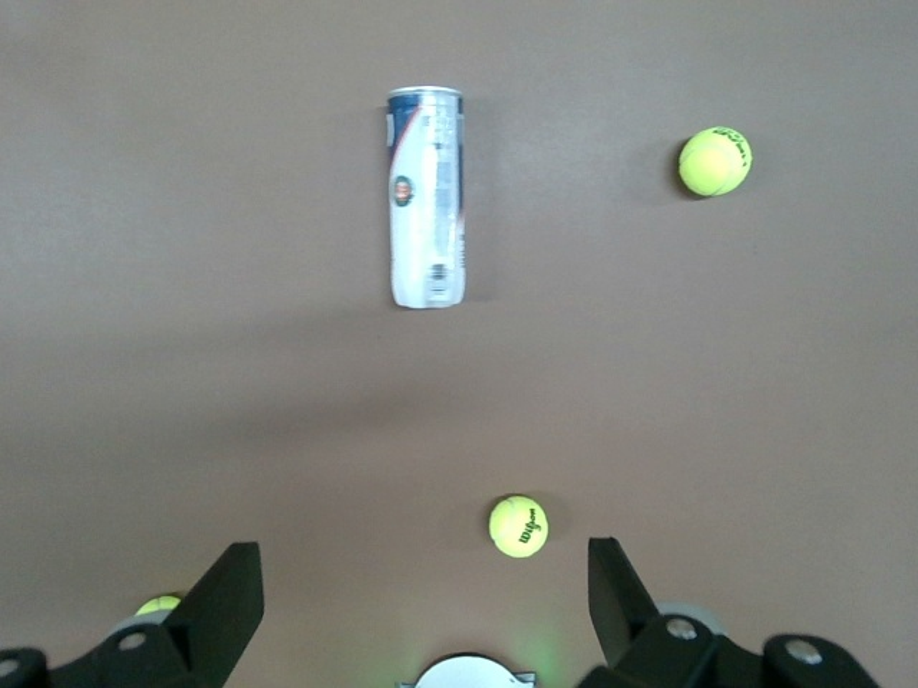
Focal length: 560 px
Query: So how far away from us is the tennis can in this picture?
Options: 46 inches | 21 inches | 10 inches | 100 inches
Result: 21 inches
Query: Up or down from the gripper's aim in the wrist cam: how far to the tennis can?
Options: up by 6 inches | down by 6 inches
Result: up by 6 inches
